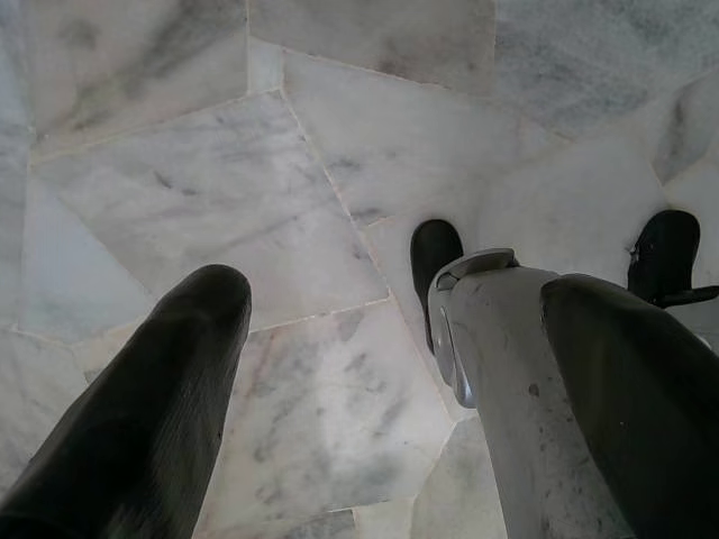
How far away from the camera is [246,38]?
22.87 inches

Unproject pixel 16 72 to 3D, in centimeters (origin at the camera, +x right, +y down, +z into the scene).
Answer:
(-47.2, -26.7, 61.1)

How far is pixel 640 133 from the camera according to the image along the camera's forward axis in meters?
0.572

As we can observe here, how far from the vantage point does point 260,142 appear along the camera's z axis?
1.982 ft

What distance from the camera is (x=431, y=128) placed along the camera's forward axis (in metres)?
0.586

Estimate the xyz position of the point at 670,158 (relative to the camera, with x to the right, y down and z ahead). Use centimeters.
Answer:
(38.1, -14.1, 57.5)

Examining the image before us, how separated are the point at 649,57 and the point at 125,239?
0.726m

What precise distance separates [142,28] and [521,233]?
561mm

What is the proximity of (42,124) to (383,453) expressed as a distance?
665 millimetres

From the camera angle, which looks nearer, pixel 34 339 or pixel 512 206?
pixel 512 206

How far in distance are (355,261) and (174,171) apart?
27.6 cm

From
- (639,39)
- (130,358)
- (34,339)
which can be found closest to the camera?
(130,358)

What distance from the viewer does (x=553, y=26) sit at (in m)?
0.556

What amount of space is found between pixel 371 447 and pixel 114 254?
46.5 cm

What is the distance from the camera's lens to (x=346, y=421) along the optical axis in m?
0.664

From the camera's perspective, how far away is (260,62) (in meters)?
0.585

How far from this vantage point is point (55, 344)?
27.02 inches

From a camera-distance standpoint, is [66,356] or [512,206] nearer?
[512,206]

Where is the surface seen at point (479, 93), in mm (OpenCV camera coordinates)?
(141, -223, 575)

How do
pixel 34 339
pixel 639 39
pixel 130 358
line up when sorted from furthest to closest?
pixel 34 339
pixel 639 39
pixel 130 358

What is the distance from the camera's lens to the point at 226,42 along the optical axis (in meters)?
0.584

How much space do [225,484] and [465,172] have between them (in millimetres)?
585
